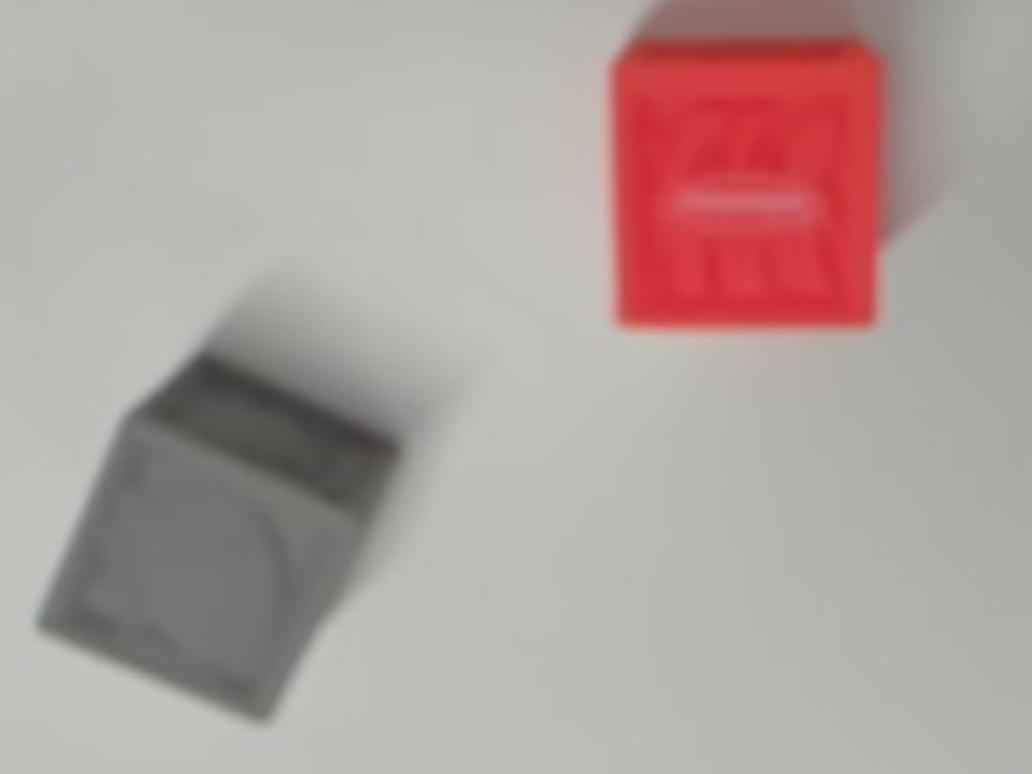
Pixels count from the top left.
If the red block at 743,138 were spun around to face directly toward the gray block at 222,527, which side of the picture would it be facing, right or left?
left

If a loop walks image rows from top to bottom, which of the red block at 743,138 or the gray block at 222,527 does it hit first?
the red block

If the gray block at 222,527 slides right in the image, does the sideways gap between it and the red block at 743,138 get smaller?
yes

